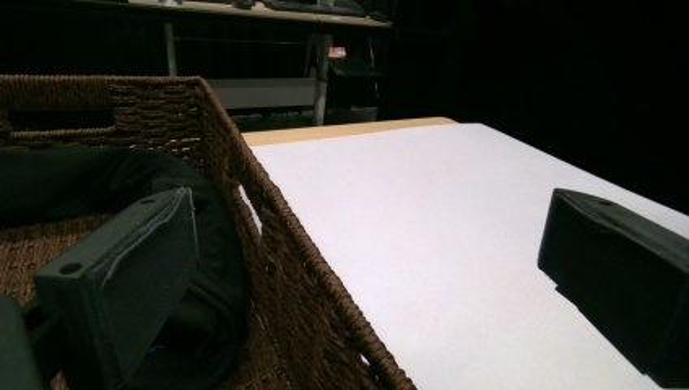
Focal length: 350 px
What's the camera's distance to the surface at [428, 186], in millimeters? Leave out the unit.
484
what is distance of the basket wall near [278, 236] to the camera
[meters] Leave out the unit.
0.189
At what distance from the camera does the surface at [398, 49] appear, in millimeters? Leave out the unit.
1418
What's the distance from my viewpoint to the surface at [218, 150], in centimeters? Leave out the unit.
31.8
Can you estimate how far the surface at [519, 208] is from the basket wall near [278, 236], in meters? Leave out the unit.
0.383
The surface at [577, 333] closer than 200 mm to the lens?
no
